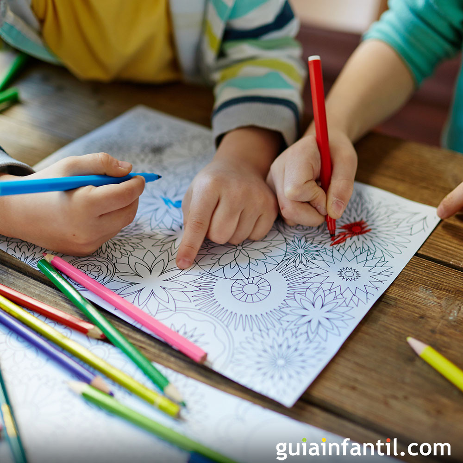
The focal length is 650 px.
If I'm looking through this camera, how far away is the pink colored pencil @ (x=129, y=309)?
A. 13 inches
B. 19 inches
B

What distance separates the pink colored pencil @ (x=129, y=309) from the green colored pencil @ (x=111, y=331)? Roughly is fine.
1 inch.

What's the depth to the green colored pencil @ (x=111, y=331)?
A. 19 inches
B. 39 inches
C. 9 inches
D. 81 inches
A

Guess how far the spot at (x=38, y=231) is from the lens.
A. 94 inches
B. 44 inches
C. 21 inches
C

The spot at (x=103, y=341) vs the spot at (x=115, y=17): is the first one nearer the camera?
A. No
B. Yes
B

